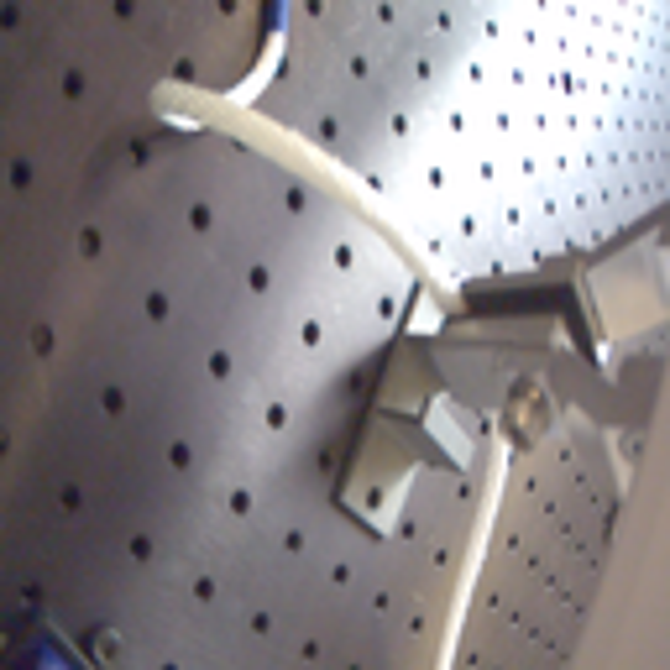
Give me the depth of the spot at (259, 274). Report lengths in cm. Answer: 18.1cm
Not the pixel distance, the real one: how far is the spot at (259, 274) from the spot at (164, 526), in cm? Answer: 6.8cm
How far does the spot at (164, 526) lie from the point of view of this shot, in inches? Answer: 6.2in
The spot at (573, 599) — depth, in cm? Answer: 31.3cm
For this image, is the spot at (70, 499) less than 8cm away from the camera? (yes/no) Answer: no
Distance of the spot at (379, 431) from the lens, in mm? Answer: 203mm
